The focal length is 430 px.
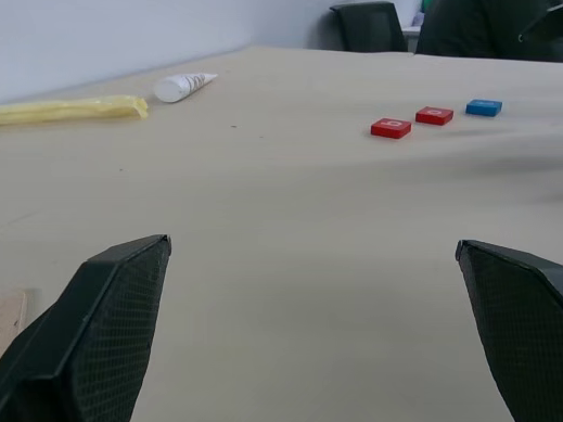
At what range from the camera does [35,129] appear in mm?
461

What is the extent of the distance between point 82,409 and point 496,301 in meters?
0.077

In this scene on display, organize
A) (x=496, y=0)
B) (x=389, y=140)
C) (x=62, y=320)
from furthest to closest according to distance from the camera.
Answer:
(x=496, y=0) > (x=389, y=140) > (x=62, y=320)

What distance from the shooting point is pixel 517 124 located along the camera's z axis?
0.402 meters

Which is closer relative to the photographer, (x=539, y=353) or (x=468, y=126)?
(x=539, y=353)

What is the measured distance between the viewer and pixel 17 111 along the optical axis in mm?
480

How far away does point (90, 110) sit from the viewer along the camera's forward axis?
48.8cm

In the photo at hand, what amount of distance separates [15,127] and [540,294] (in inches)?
21.02

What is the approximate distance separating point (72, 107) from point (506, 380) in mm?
519

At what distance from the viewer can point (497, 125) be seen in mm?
403

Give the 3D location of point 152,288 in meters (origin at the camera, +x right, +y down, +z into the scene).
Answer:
(-0.028, 0.017, 0.091)

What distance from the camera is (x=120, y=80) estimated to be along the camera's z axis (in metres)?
0.695

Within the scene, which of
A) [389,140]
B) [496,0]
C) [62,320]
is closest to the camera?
[62,320]

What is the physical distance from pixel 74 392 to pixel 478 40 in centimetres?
106.1

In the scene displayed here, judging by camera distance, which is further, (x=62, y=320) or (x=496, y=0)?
(x=496, y=0)

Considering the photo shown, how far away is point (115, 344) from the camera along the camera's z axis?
0.227ft

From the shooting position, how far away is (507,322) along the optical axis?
8.1cm

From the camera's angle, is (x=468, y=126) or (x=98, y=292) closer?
(x=98, y=292)

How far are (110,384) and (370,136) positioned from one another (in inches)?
14.21

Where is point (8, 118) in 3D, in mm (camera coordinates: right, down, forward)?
(-305, -103, 477)

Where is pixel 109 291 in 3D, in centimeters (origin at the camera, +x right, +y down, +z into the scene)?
(-2.8, 1.3, 6.8)

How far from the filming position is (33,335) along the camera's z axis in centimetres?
6.1

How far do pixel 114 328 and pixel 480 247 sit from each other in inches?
2.99
